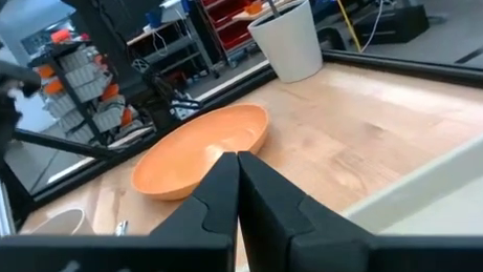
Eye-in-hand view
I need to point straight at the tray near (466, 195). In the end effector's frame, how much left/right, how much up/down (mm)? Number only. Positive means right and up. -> 201, -105
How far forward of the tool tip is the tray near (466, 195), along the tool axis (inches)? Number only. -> 5.1
